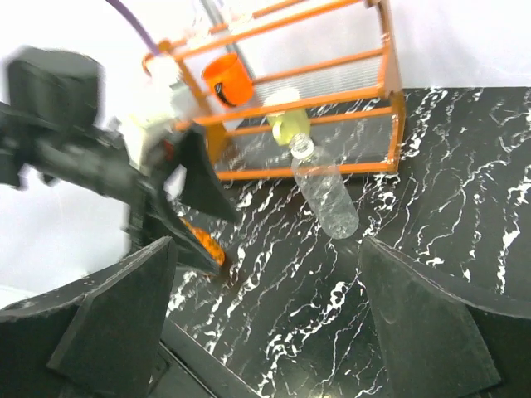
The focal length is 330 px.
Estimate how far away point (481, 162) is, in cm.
54.3
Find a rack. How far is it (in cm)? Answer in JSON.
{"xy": [392, 83], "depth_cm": 56.0}
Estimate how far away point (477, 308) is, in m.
0.069
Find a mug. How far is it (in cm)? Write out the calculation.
Position in the image: (228, 79)
Edge pixels: (216, 60), (242, 105)
Size in the image = √((242 - 216)² + (105 - 60)²) = 52 px
True size ≈ 11.1 cm
Depth = focal length · true size / size in the image = 330 · 11.1 / 52 = 70.4 cm
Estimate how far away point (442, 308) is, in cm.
7.8
